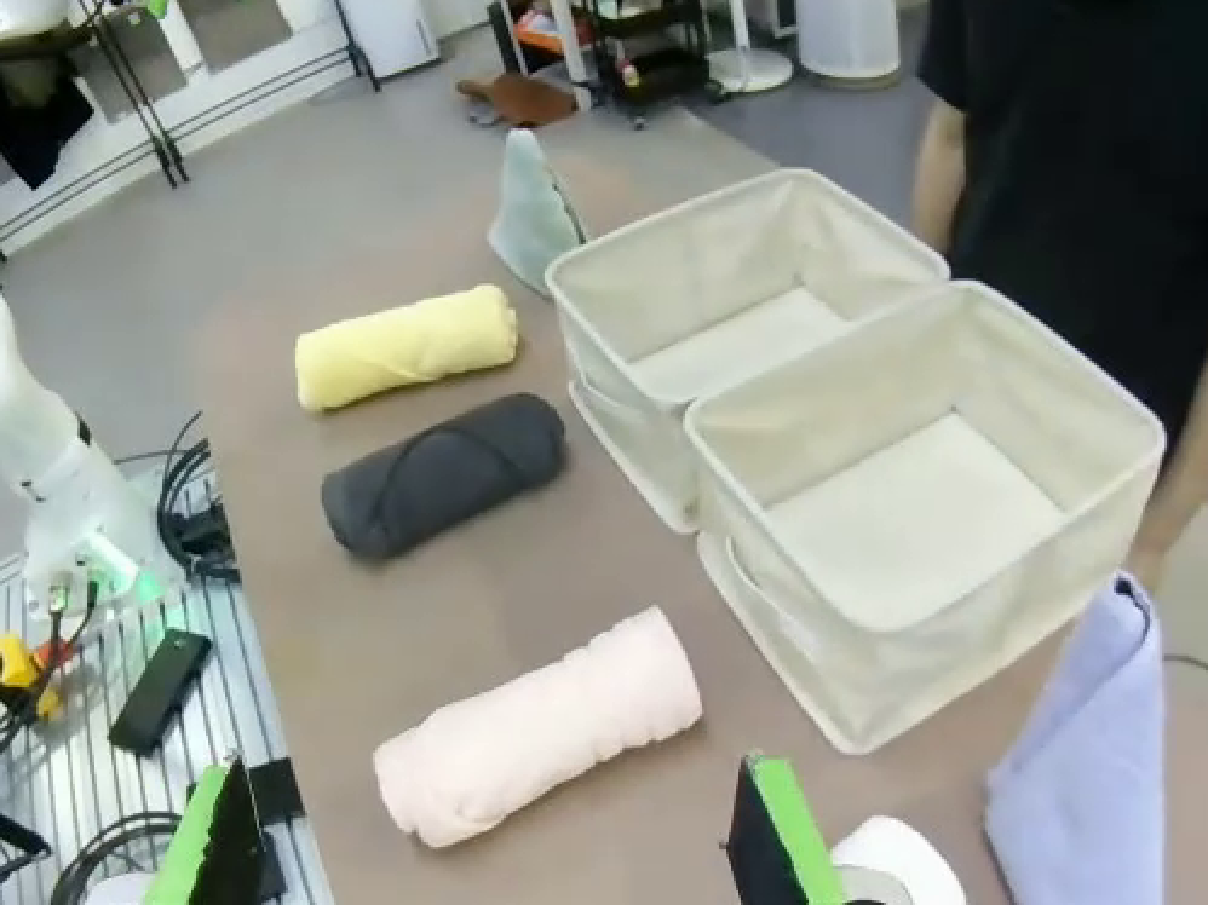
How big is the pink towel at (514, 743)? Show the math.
Real span ≈ 21.1 cm
Edges: (387, 807), (686, 658)
Span in the image = √((686 - 387)² + (807 - 658)²) = 334 px
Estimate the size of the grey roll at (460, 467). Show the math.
Real span ≈ 21.0 cm
Edges: (332, 529), (561, 419)
Span in the image = √((561 - 332)² + (529 - 419)²) = 254 px
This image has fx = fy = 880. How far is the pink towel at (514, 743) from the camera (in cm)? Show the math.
Distance = focal length × real span / span in the image = 880 × 21.1 / 334 = 55.6 cm
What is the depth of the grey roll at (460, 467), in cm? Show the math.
Distance = focal length × real span / span in the image = 880 × 21.0 / 254 = 72.8 cm
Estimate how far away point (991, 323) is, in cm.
57.6
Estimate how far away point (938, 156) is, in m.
0.746
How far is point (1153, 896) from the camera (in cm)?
35.2
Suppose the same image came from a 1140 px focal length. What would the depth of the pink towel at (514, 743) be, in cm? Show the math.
Distance = focal length × real span / span in the image = 1140 × 21.1 / 334 = 72.0 cm
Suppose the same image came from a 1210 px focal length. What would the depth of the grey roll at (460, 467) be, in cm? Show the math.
Distance = focal length × real span / span in the image = 1210 × 21.0 / 254 = 100.0 cm
